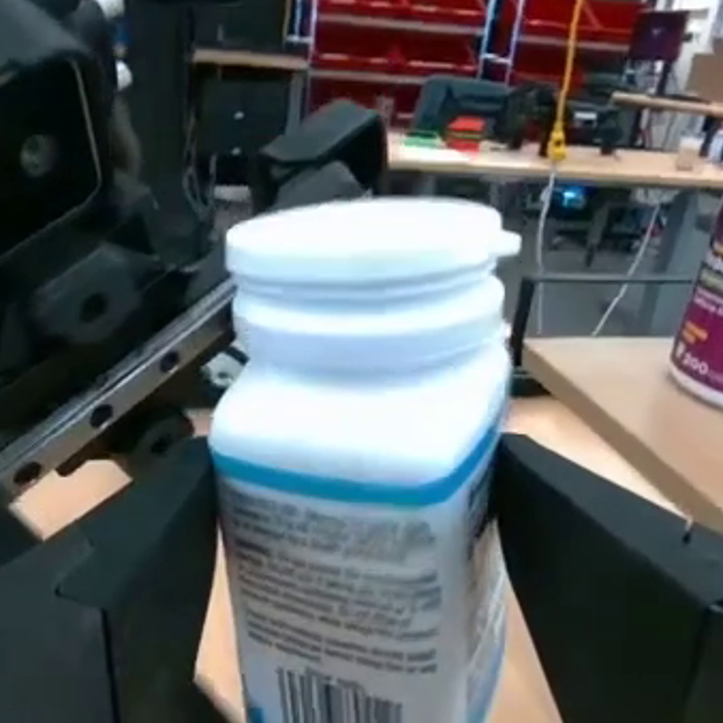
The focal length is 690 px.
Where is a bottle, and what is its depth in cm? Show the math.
Location: (360, 411)
Edge pixels: (211, 457), (489, 466)
Span in the image = √((489 - 211)² + (466 - 457)²) = 278 px
Actual span ≈ 3.7 cm
Depth = focal length × actual span / span in the image = 690 × 3.7 / 278 = 9.2 cm
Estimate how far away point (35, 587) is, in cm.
6.0
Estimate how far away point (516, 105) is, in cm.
270.0
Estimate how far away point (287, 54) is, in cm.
396.1
